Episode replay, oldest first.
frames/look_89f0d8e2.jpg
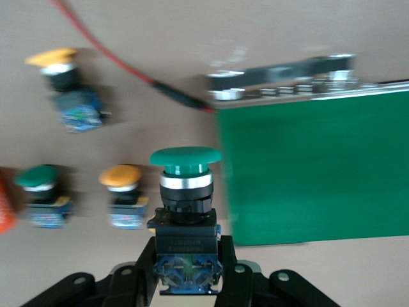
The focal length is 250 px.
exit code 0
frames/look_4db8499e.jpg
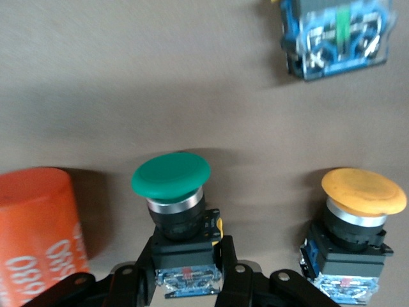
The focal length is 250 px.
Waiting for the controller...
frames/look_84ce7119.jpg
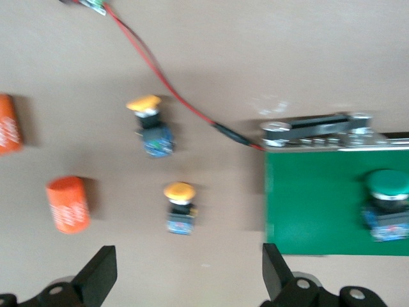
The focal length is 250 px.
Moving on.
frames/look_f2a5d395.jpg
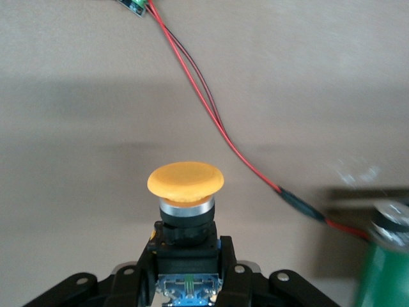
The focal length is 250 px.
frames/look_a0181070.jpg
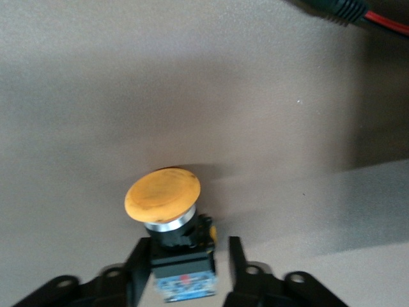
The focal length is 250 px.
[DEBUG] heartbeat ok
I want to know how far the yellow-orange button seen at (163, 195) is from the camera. From the viewpoint of this photo, the yellow-orange button seen at (163, 195) is 124 millimetres away.
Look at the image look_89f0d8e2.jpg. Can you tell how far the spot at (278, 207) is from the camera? The spot at (278, 207) lies at roughly 239 millimetres from the camera.
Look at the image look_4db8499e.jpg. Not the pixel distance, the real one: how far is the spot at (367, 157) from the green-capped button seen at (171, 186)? Measured point to point, the spot at (367, 157) and the green-capped button seen at (171, 186) are 114 millimetres apart.
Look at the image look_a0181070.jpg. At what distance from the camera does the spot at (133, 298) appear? The spot at (133, 298) appears at a camera distance of 123 millimetres.
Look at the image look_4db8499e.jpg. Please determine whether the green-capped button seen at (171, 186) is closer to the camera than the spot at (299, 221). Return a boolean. true
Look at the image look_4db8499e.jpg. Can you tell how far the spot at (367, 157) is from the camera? The estimated depth of the spot at (367, 157) from the camera is 143 millimetres.
